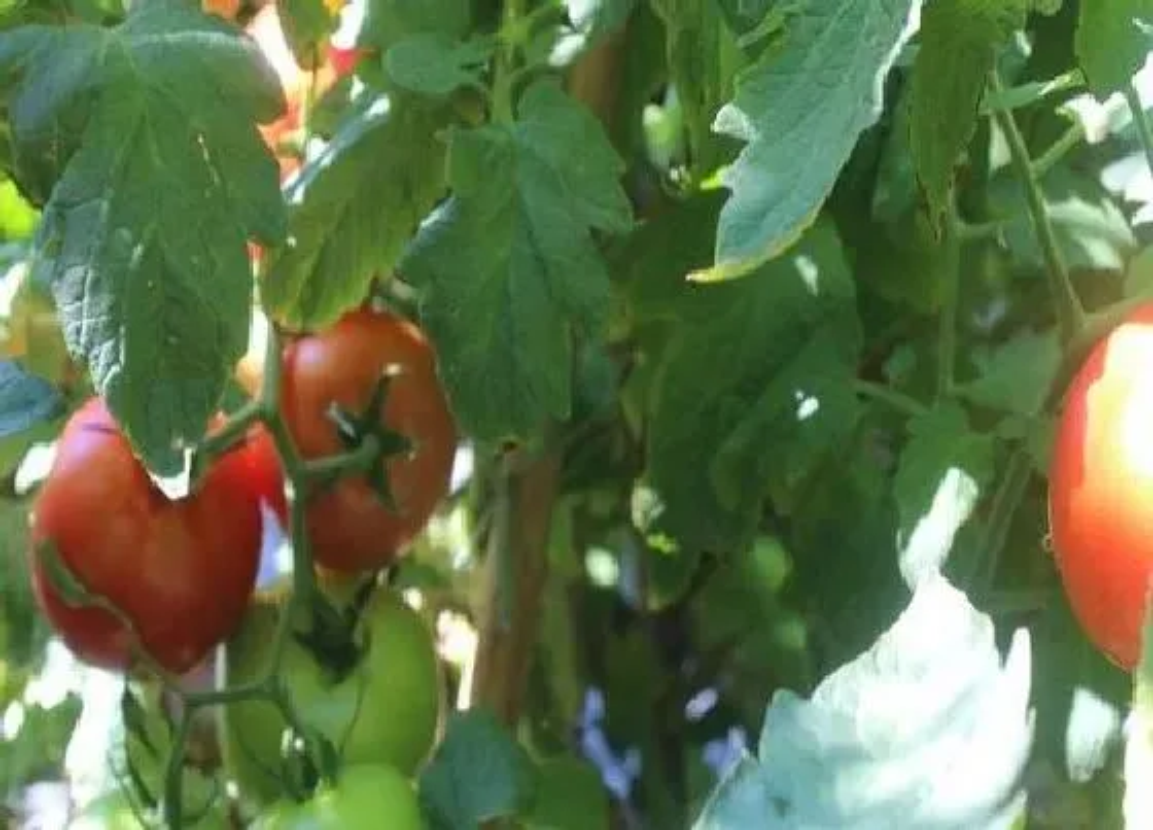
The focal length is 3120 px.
Is the green tomato near (334,703) less than 0.3 m away from where the picture was taken? Return a boolean.
False
Is the green leaf near (519,262) less than 1.3 m away from where the picture was taken? Return a boolean.
True
Is the tomato near (145,548) less than 0.6 m away from where the picture was taken? Return a boolean.
False
Is the point at (855,505) less than 1.8 m away from where the picture was taken? Return a boolean.
True
Is the point at (1046,608) less than 0.3 m away from where the picture was taken? Return a boolean.
False
